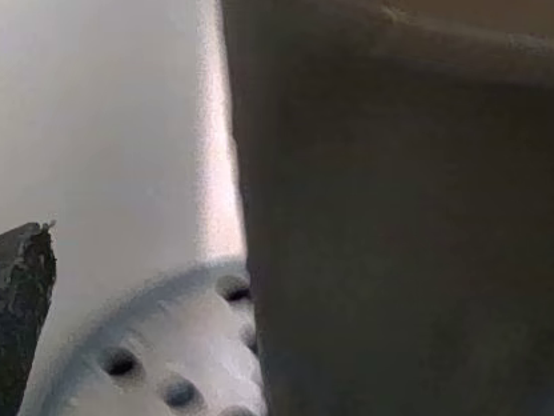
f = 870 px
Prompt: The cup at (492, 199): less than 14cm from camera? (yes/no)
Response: yes

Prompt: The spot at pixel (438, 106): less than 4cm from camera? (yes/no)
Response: no

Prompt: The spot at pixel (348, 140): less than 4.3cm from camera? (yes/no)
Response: no

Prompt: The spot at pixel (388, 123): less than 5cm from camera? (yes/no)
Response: no

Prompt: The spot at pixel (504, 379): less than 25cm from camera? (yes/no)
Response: yes

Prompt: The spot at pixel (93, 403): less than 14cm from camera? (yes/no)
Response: no

